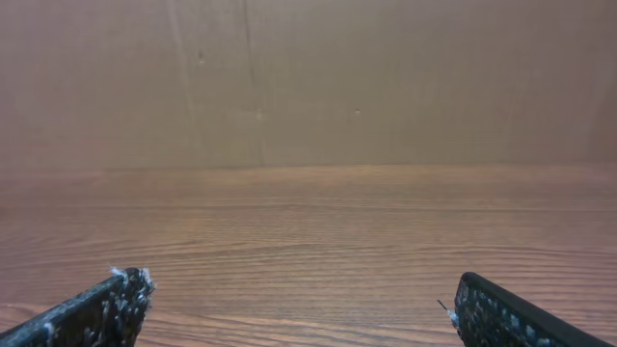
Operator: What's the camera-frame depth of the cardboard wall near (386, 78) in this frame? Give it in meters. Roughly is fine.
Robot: About 0.56 m
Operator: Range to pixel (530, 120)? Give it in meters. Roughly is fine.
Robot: About 0.56 m
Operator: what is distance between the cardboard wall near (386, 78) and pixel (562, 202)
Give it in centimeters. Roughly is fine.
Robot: About 33 cm
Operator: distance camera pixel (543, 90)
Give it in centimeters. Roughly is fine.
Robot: About 53 cm
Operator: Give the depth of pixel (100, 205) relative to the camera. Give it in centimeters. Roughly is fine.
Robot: About 55 cm
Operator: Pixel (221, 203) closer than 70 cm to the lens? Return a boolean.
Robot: True
